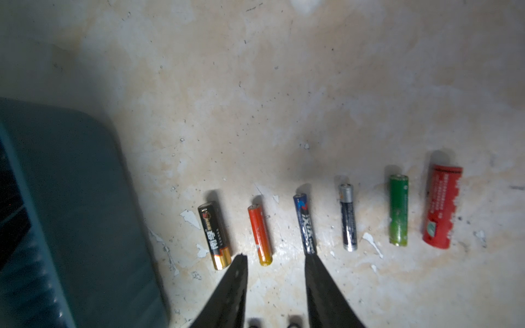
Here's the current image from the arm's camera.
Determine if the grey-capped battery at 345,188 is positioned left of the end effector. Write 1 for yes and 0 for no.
0
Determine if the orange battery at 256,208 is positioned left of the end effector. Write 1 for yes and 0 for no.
1
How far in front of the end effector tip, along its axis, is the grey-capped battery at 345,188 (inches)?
1.6 in
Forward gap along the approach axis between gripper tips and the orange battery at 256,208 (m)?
0.046 m
